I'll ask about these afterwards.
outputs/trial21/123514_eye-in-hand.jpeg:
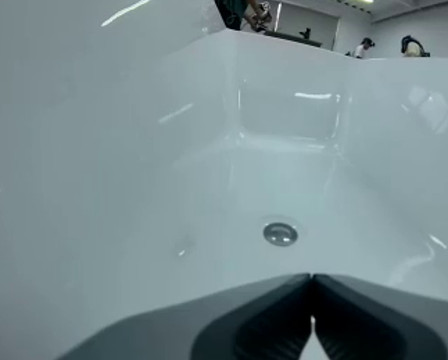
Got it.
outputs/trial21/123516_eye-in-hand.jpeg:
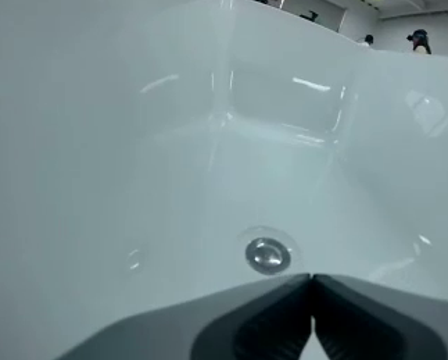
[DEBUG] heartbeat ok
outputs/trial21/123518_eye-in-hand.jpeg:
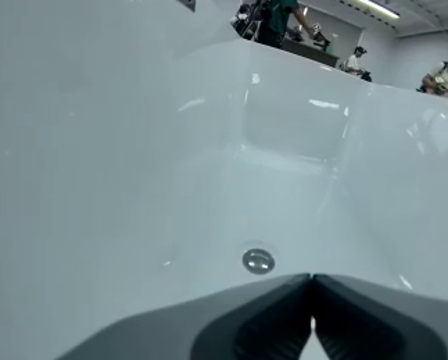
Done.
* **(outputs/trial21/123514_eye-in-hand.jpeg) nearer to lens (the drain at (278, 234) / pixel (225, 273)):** Pixel (225, 273).
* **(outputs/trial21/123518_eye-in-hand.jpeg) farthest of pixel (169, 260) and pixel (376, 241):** Pixel (376, 241).
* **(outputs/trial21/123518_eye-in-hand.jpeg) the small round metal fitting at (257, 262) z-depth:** 42 centimeters.
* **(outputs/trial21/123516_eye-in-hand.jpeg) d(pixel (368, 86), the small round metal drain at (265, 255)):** 71 centimeters.
